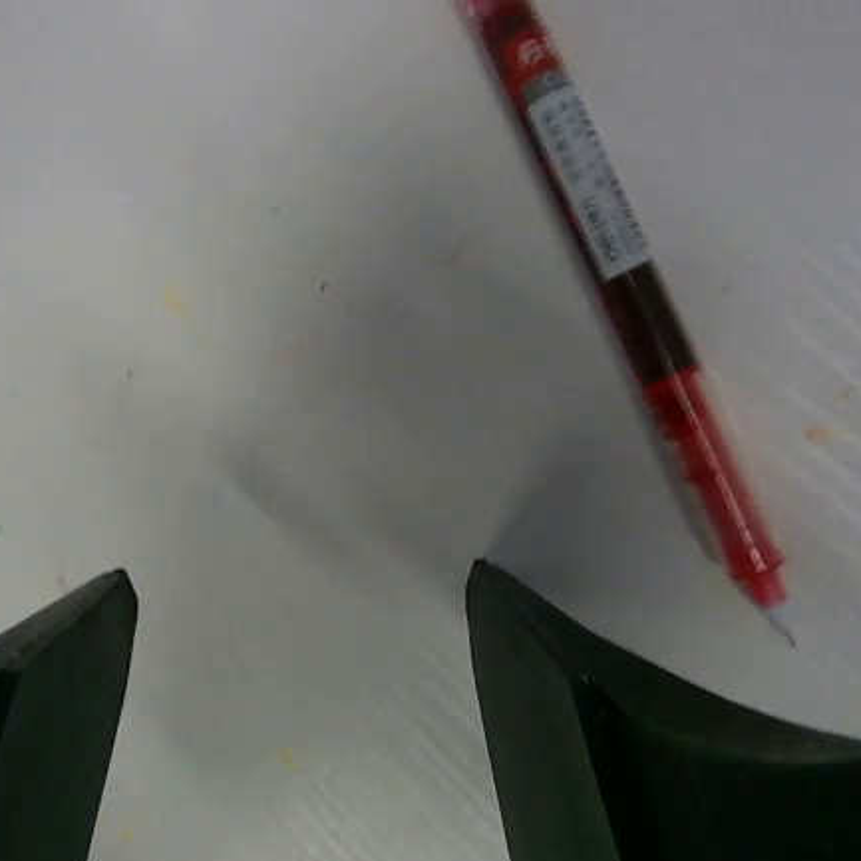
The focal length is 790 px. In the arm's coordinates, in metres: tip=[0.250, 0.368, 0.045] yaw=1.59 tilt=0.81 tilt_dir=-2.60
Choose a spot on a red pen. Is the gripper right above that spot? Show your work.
Red pen: at (565, 140)
Where the gripper would land: (354, 553)
Error right in the picture ≈ 0.043 m
Error up in the picture ≈ 0.077 m
Picture right, in the arm's axes = (cos(yaw), sin(yaw)) = (cos(1.59), sin(1.59)) = (-0.019, 1.000)
Picture up, in the arm's axes = (-sin(yaw), cos(yaw)) = (-1.000, -0.019)
Move = error right × picture right + error up × picture up = 0.043 × (-0.019, 1.000) + 0.077 × (-1.000, -0.019) = (-0.078, 0.042) m
Goal = tip + move = (0.250, 0.368) + (-0.078, 0.042) = (0.172, 0.410) m
Length of the move = √((-0.078)² + 0.042²) = 0.089 m
Lined up (within 0.02 m)? 0.089 ≥ 0.02, so no
